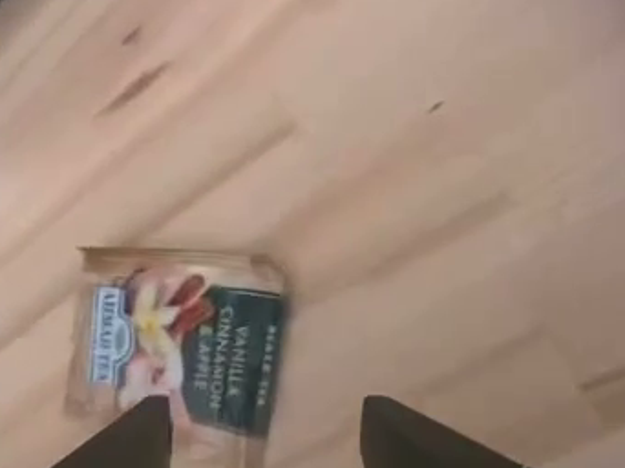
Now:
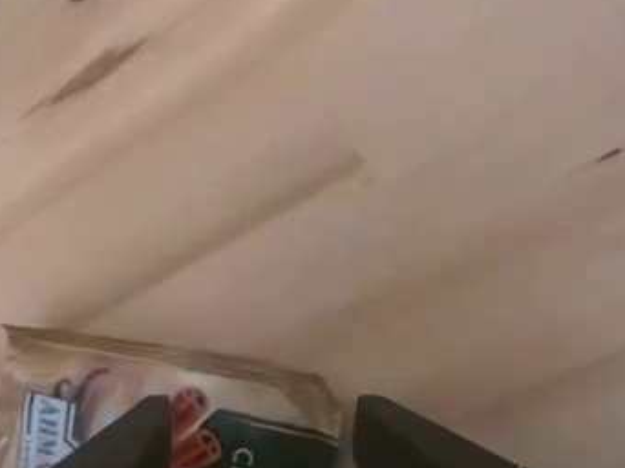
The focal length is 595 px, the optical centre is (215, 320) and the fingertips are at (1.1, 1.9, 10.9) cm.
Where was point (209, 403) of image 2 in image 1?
[205, 281]
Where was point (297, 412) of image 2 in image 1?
[259, 282]
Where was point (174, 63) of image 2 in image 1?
[184, 77]
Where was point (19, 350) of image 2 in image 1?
[90, 264]
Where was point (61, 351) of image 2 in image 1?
[116, 262]
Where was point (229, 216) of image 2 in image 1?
[218, 167]
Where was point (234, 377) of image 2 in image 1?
[221, 263]
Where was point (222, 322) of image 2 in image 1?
[215, 233]
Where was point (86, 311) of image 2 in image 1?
[134, 236]
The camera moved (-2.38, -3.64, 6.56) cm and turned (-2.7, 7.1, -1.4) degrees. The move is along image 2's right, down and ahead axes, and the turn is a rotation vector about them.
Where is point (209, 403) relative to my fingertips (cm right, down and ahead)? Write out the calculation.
Same point in image 1: (205, 281)
Lens distortion: small
Corrected for the turn = (205, 281) rotated by (2.7, -7.1, 1.4) degrees = (132, 251)
Parallax in y = 251 - 403 = -152 px
Pixels from centre = 251 - 320 = -69 px
Depth = (focal length · move down - pixels from centre · move ahead) / parallax = (595 · (-3.64) - (-69) · 6.56) / (-152) = (-2165.8 - (-452.64)) / (-152) = -1713.16 / (-152) = 11.3 cm
Right of the camera = (x - centre x) · depth / focal length = (209 - 215) · 11.3 / 595 = -0.1 cm
Down from the camera = (y - centre y) · depth / focal length = (403 - 320) · 11.3 / 595 = 1.6 cm
From the fingertips = (right, down, depth) - fingertips = (-0.1, 1.6, 11.3) - (1.1, 1.9, 10.9) = (-1.2, -0.3, 0.4) cm
Between the fingers? yes
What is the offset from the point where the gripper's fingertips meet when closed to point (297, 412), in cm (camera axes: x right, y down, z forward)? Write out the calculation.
Same point in image 1: (259, 282)
Lens distortion: small
Corrected for the turn = (259, 282) rotated by (2.7, -7.1, 1.4) degrees = (186, 254)
Parallax in y = 254 - 412 = -158 px
Pixels from centre = 254 - 320 = -66 px
Depth = (focal length · move down - pixels from centre · move ahead) / parallax = (595 · (-3.64) - (-66) · 6.56) / (-158) = (-2165.8 - (-432.96)) / (-158) = -1732.84 / (-158) = 11.0 cm
Right of the camera = (x - centre x) · depth / focal length = (297 - 215) · 11.0 / 595 = 1.5 cm
Down from the camera = (y - centre y) · depth / focal length = (412 - 320) · 11.0 / 595 = 1.7 cm
From the fingertips = (right, down, depth) - fingertips = (1.5, 1.7, 11.0) - (1.1, 1.9, 10.9) = (0.4, -0.2, 0.1) cm
Between the fingers? yes
